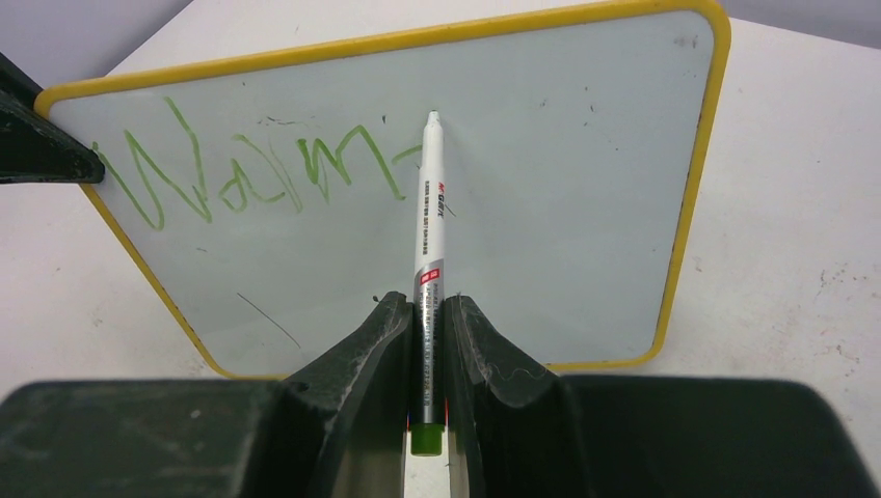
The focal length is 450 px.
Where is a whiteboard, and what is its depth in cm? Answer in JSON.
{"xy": [258, 145], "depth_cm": 20.7}
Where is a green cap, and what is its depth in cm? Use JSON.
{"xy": [426, 433], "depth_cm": 11.6}
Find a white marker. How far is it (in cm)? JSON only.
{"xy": [426, 394], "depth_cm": 12.1}
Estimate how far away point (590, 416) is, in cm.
3.1
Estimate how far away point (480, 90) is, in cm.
18.8
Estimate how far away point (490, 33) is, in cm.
17.5
